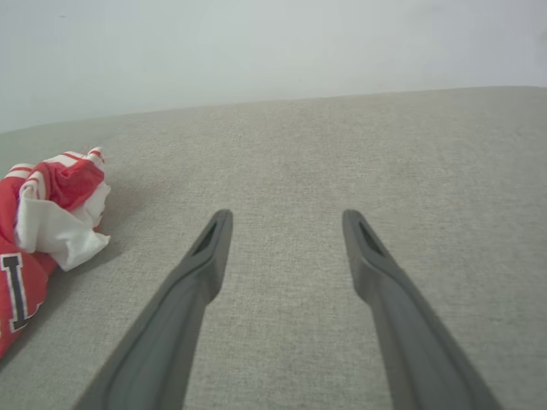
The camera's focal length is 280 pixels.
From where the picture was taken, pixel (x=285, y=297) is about 19.5 cm away.
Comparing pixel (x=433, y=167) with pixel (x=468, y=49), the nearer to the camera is pixel (x=433, y=167).
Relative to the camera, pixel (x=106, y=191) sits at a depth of 26.0 cm.
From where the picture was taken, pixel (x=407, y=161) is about 26.6 cm away.
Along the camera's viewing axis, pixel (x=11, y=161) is 41.6 cm out.
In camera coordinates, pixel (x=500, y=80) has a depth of 48.1 cm.
